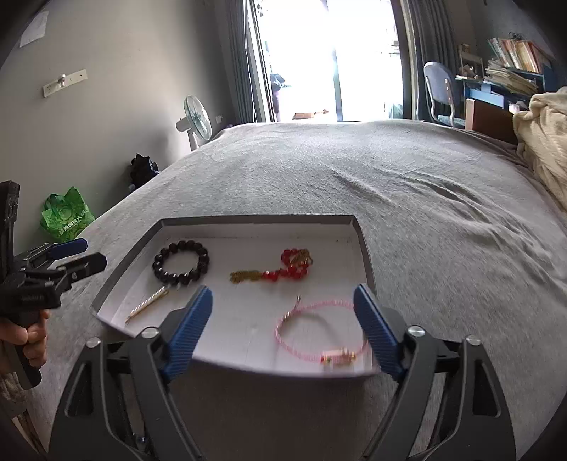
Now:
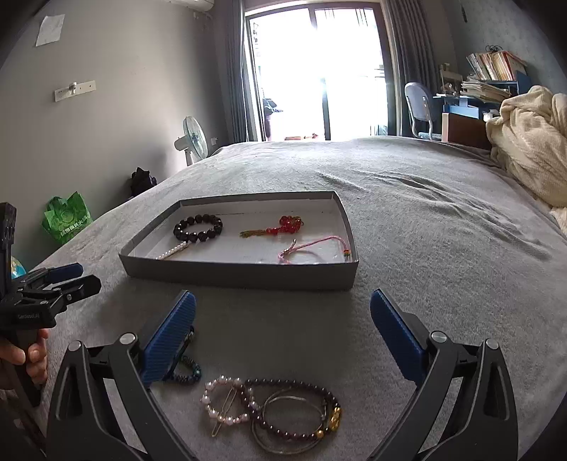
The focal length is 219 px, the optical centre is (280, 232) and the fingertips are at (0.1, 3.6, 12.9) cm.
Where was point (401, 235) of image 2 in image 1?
[435, 288]
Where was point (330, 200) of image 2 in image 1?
[348, 227]
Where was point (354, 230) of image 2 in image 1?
[377, 276]
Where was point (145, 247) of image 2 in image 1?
[120, 290]
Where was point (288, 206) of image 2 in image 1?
[293, 231]
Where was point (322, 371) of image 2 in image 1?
out of view
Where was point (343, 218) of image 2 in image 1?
[363, 259]
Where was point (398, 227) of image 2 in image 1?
[432, 272]
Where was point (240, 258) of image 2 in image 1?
[228, 321]
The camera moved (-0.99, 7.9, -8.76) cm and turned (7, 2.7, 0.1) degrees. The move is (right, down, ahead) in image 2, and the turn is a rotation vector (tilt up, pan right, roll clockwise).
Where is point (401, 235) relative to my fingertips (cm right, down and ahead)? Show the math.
Match in image 1: (435, 288)
Lens distortion: too large to triangulate
Depth by eye ≈ 27.6 cm
Right of the camera ≈ 17.1 cm
Down from the camera ≈ 0.4 cm
From the fingertips = (right, down, depth) − fingertips = (17.1, 0.4, 27.6) − (0.1, 3.6, 12.9) = (17.0, -3.2, 14.7) cm
Would closing now pinch that exact spot? no
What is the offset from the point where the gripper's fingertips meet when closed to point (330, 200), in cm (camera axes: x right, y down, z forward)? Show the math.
Match in image 1: (348, 227)
Lens distortion: small
Corrected for the turn = (348, 227) rotated by (-7, -2.7, -0.1) degrees = (337, 254)
Shift in y = 254 − 200 = 54 px
Pixels from centre = 254 − 232 = 22 px
Depth = (focal length × move down − pixels from centre × move ahead) / shift = (219 × 7.9 − 22 × (-8.76)) / 54 = (1730.1 − (-192.72)) / 54 = 1922.82 / 54 = 35.6 cm
Right of the camera ≈ 8.3 cm
Down from the camera ≈ -5.3 cm
From the fingertips = (right, down, depth) − fingertips = (8.3, -5.3, 35.6) − (0.1, 3.6, 12.9) = (8.2, -8.9, 22.7) cm
Would closing now pinch that exact spot? no
